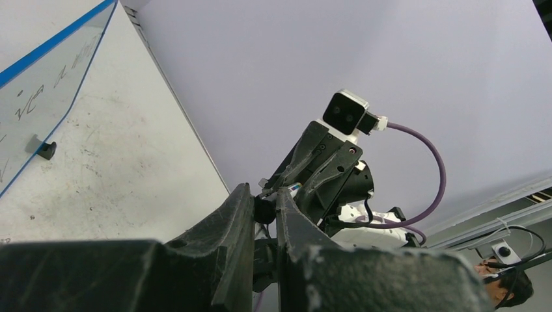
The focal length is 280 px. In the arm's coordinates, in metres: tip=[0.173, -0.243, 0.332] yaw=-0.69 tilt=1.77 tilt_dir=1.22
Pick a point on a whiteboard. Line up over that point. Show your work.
Whiteboard: pixel (41, 81)
Where the gripper would land: below the picture
Error right in the picture ≈ -0.127 m
Error up in the picture ≈ 0.105 m
Picture right, in the arm's axes = (cos(yaw), sin(yaw)) = (cos(-0.69), sin(-0.69)) = (0.771, -0.637)
Picture up, in the arm's axes = (-sin(yaw), cos(yaw)) = (0.637, 0.771)
Move = error right × picture right + error up × picture up = -0.127 × (0.771, -0.637) + 0.105 × (0.637, 0.771) = (-0.031, 0.162) m
Target = tip + move = (0.173, -0.243) + (-0.031, 0.162) = (0.142, -0.081) m
Length of the move = √((-0.031)² + 0.162²) = 0.165 m
Lined up to begin with (within 0.02 m)? 0.165 ≥ 0.02, so no
